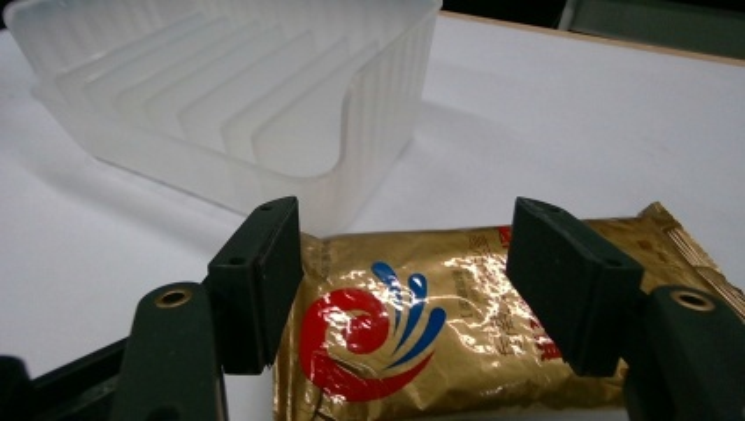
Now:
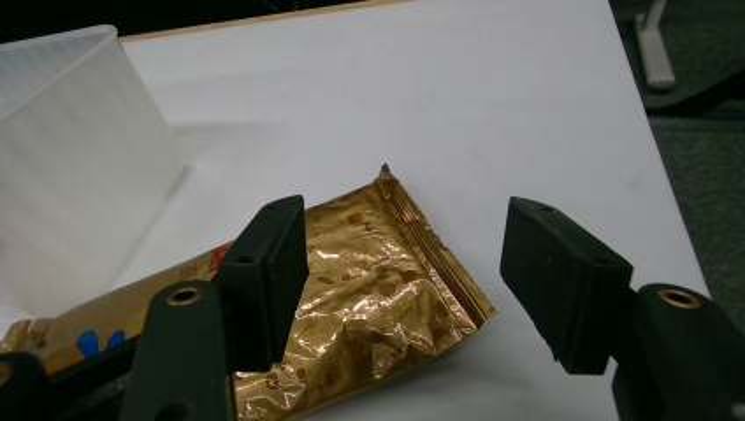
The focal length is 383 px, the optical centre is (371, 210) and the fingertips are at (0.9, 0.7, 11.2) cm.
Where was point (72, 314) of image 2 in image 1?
[352, 241]
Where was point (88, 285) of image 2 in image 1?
[342, 218]
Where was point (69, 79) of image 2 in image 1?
[411, 35]
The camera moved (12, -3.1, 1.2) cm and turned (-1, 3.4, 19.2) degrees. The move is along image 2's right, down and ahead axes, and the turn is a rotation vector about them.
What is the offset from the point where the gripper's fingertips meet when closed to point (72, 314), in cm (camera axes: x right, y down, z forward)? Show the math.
Same point in image 1: (352, 241)
Lens distortion: small
Without the rotation = (352, 241) rotated by (1, -3.4, -19.2) degrees = (340, 243)
Disparity in x = 340 − 72 = 268 px
Pixels from centre = 340 − 371 = -31 px
Depth = (focal length × move right − pixels from centre × move ahead) / disparity = (383 × 12 − (-31) × 1.2) / 268 = (4596 − (-37.2)) / 268 = 4633.2 / 268 = 17.3 cm
Right of the camera = (x − centre x) × depth / focal length = (72 − 371) × 17.3 / 383 = -13.5 cm
Down from the camera = (y − centre y) × depth / focal length = (314 − 210) × 17.3 / 383 = 4.7 cm
Offset = (right, down, depth) − fingertips = (-13.5, 4.7, 17.3) − (0.9, 0.7, 11.2) = (-14.4, 4.0, 6.1) cm
Would closing now pinch that exact spot? no
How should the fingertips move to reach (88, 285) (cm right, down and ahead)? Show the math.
Same point in image 1: (342, 218)
Lens distortion: small
Without the rotation = (342, 218) rotated by (1, -3.4, -19.2) degrees = (323, 224)
Disparity in x = 323 − 88 = 235 px
Pixels from centre = 323 − 371 = -48 px
Depth = (focal length × move right − pixels from centre × move ahead) / disparity = (383 × 12 − (-48) × 1.2) / 235 = (4596 − (-57.6)) / 235 = 4653.6 / 235 = 19.8 cm
Right of the camera ≈ -14.8 cm
Down from the camera ≈ 3.9 cm
Offset = (right, down, depth) − fingertips = (-14.8, 3.9, 19.8) − (0.9, 0.7, 11.2) = (-15.7, 3.2, 8.6) cm
Would closing now pinch that exact spot? no
